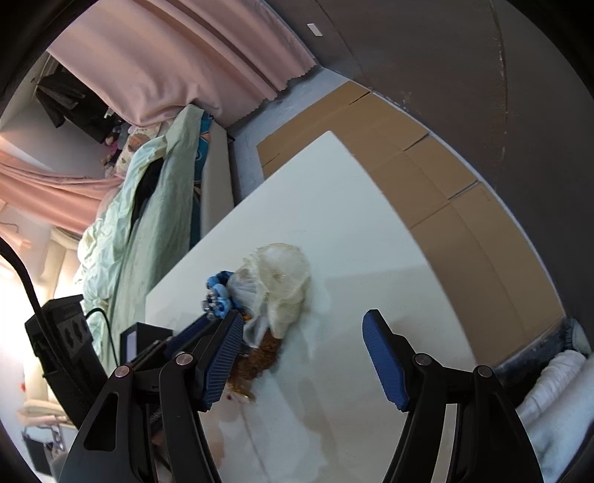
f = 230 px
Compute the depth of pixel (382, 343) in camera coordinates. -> Depth: 8.2 cm.
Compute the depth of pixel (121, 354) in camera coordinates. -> Depth: 26.3 cm.
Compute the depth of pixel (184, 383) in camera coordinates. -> Depth: 6.0 cm.
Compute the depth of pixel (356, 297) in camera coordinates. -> Depth: 15.2 cm.
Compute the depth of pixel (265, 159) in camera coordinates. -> Depth: 111.3 cm.
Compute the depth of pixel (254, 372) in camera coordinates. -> Depth: 16.9 cm.
